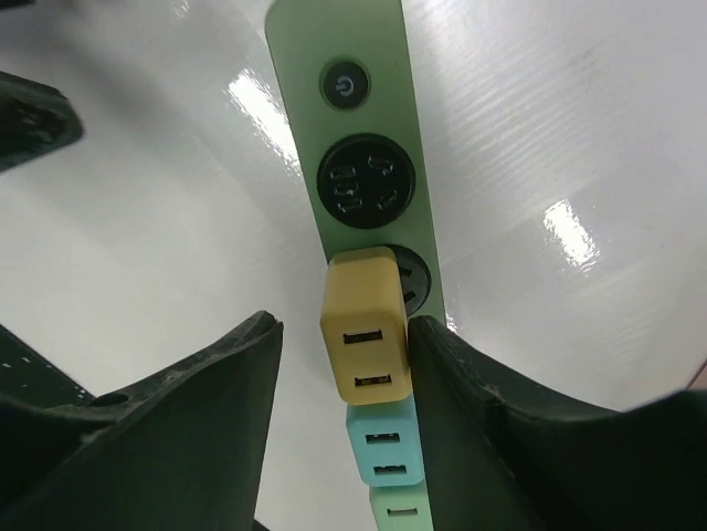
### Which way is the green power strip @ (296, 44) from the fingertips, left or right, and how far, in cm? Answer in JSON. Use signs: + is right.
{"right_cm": -1.5}

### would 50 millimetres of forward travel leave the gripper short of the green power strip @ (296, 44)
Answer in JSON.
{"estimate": true}

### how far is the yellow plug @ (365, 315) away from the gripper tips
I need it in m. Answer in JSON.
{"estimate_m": 0.016}

